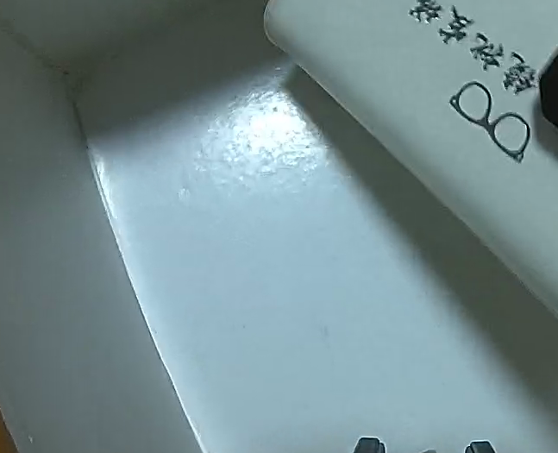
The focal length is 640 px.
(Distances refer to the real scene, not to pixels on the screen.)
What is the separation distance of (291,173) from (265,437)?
8.1cm

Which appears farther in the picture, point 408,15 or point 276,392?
point 276,392

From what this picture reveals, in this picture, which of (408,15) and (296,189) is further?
(296,189)

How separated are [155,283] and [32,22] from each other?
87 millimetres

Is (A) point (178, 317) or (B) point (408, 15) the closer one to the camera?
(B) point (408, 15)

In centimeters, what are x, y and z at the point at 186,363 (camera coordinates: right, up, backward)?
(-2.9, -4.1, -19.1)

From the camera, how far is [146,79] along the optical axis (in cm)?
20.1

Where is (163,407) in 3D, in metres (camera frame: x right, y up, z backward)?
(-0.036, -0.051, -0.179)

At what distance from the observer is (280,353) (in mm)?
188

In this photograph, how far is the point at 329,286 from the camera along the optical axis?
18.9cm

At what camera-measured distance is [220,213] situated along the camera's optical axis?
0.636 feet

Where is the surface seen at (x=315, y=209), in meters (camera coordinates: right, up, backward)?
(0.011, 0.005, -0.192)

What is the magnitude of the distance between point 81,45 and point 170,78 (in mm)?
32

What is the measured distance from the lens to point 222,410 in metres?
0.189

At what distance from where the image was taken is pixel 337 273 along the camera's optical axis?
0.190 meters

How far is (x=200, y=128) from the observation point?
19.7cm

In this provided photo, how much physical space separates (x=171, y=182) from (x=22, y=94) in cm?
5.5

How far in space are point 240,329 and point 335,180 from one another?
0.174ft

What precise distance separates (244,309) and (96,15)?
0.099 meters

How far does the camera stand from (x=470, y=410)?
0.599 feet

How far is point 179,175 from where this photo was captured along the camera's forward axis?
196mm
